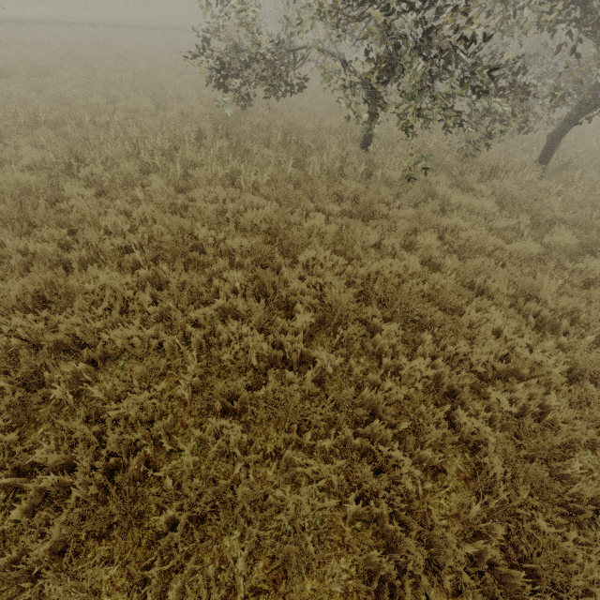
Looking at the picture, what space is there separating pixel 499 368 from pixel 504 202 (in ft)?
20.9

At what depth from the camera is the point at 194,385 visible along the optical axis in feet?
12.6

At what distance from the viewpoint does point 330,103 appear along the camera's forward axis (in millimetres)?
15227

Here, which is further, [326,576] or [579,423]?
[579,423]

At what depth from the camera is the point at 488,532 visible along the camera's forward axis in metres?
2.96

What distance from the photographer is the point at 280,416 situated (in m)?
3.57

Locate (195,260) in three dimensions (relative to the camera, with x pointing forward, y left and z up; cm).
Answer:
(557, 194, 74)

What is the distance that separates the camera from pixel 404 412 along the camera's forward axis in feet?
12.8

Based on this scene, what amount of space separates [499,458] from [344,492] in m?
1.63

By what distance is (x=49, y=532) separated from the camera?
8.07 feet

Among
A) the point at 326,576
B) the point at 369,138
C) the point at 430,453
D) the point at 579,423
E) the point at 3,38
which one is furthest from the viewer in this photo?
the point at 3,38

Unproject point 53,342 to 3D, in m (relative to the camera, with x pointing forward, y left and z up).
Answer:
(3.88, 3.18, -0.55)

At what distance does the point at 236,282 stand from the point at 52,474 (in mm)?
3171

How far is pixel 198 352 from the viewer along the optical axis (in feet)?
13.9

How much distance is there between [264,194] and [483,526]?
6.99 meters

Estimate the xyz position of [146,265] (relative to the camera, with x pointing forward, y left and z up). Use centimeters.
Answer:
(492, 251, 56)

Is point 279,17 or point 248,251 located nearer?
point 248,251

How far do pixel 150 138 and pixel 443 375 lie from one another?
9724 mm

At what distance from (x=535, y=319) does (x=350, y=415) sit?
4.04m

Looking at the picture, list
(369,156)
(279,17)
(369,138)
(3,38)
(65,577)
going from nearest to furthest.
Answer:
(65,577) < (369,156) < (369,138) < (3,38) < (279,17)

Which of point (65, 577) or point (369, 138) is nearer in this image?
point (65, 577)
